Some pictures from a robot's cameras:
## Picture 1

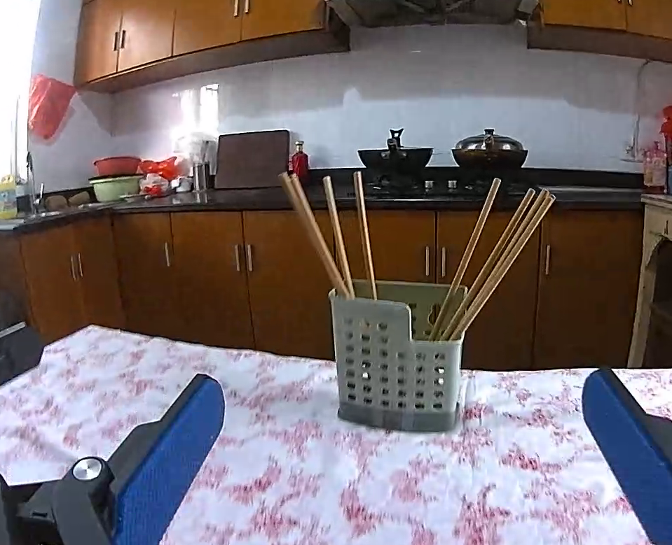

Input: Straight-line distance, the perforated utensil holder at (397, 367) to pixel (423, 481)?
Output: 0.4 feet
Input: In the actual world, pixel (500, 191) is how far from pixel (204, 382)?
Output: 5.2 feet
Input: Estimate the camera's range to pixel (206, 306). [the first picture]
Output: 6.0 feet
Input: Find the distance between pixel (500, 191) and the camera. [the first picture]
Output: 5.0 feet
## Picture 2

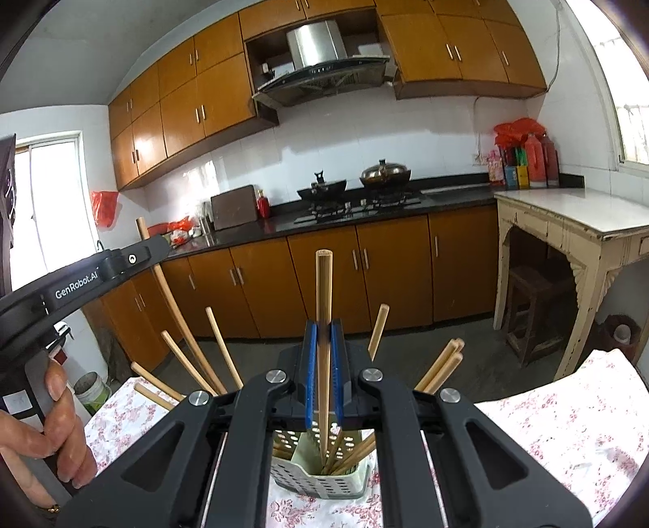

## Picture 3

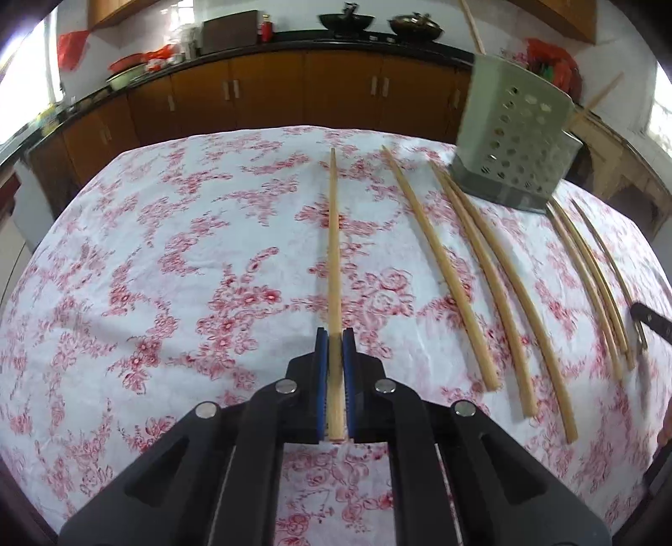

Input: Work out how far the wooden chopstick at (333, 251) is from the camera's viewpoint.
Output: 0.5 feet
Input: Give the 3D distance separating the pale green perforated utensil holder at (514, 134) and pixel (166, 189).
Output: 1.1 feet
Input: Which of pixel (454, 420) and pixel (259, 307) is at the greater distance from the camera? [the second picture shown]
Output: pixel (259, 307)
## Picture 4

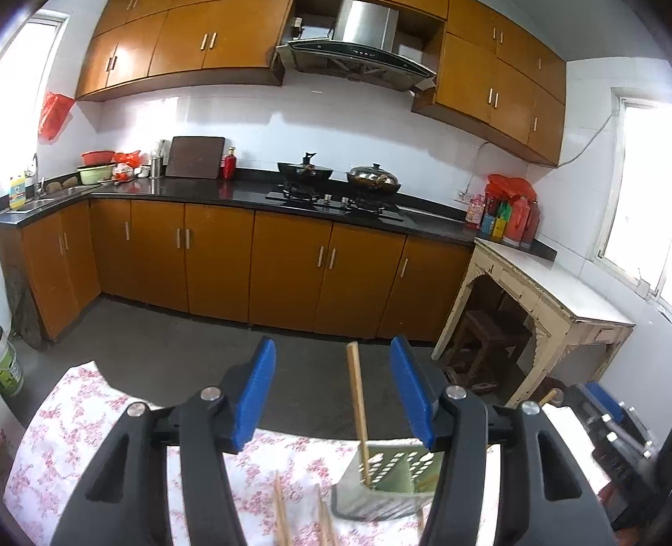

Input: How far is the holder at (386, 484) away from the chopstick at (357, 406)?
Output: 0.5 feet
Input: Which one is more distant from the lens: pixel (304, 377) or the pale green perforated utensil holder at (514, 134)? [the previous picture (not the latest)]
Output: the pale green perforated utensil holder at (514, 134)
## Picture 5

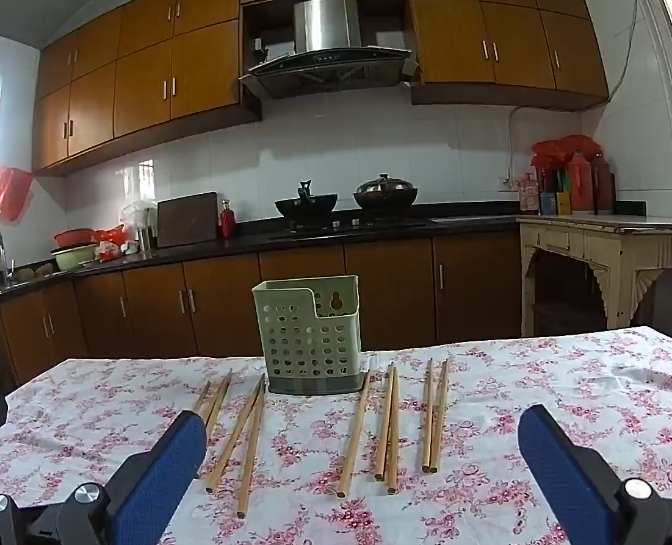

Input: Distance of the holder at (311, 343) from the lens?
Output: 1.5 feet
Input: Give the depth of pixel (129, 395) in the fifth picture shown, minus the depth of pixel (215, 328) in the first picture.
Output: -4.5 feet
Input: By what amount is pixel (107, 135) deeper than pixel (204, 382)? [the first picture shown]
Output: 7.6 feet
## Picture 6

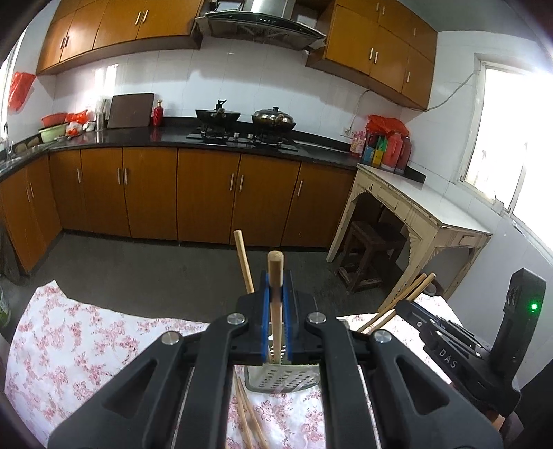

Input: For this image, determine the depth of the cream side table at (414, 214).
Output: 2.7 feet
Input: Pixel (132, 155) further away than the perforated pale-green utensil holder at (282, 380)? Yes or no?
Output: yes
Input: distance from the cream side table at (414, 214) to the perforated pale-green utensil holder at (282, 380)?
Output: 2.9 feet
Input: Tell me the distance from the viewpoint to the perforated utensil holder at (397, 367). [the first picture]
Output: 1.3 feet
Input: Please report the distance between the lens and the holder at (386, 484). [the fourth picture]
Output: 0.8 feet
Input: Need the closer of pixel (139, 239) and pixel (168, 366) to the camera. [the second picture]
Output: pixel (168, 366)
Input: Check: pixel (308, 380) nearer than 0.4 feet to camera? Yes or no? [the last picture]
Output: no
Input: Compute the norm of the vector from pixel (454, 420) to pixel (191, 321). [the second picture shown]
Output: 6.7 feet
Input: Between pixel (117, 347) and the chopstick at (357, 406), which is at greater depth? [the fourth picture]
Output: pixel (117, 347)
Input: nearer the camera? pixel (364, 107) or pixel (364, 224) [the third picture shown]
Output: pixel (364, 224)
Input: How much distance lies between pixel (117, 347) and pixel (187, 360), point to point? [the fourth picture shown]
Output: 1.5 feet
